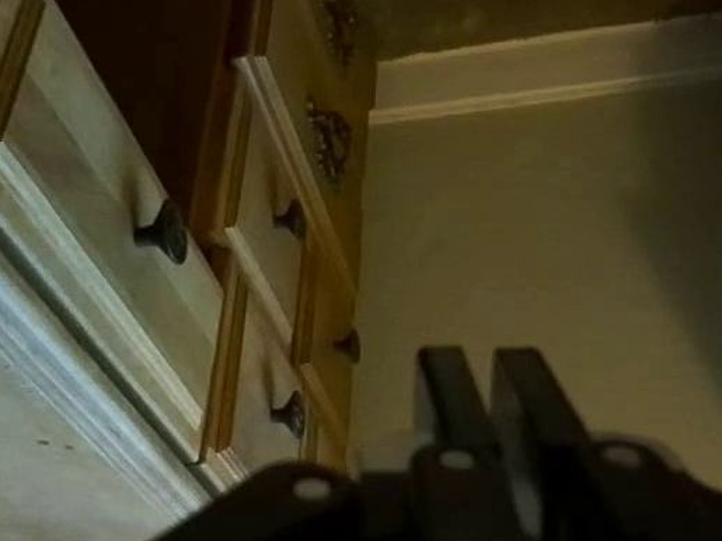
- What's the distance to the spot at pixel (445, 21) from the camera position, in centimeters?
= 120.3
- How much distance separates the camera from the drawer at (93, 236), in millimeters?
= 436
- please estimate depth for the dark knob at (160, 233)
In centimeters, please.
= 48.3
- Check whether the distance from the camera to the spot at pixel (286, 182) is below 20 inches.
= No
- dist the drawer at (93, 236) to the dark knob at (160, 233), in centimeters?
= 5.2
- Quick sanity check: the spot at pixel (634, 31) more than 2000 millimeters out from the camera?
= No
